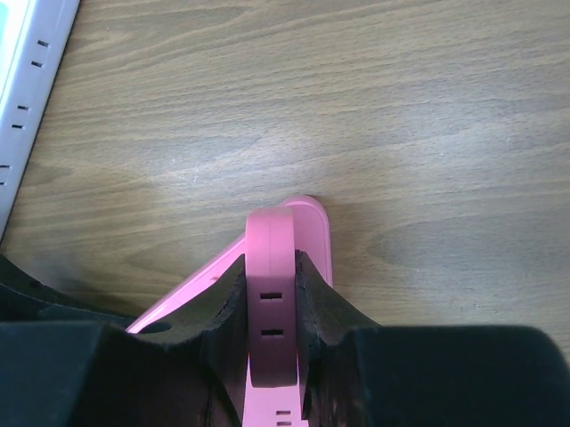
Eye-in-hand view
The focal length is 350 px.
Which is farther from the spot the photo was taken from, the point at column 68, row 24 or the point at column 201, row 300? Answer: The point at column 68, row 24.
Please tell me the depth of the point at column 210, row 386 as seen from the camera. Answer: 69 mm.
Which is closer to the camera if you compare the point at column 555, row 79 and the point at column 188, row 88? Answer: The point at column 555, row 79.
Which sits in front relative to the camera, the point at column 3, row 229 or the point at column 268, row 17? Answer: The point at column 268, row 17.
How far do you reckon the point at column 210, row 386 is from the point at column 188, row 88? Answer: 182 mm.
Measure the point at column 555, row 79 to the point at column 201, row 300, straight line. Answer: 186 mm.
